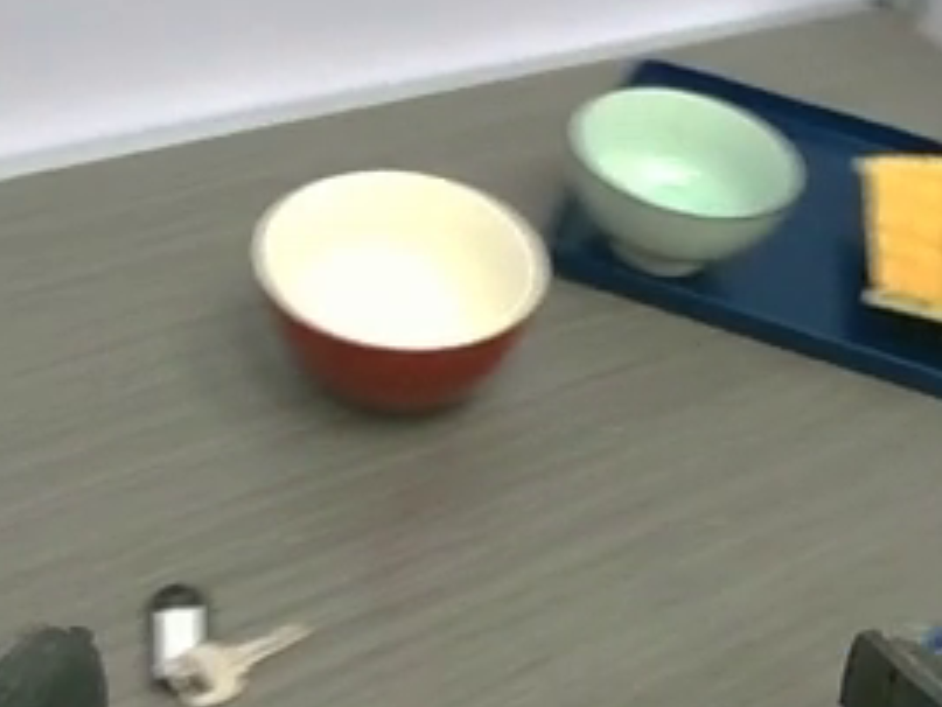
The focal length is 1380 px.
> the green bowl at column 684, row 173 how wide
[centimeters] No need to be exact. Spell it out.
eleven centimetres
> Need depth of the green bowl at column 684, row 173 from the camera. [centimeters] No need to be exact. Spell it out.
sixty-nine centimetres
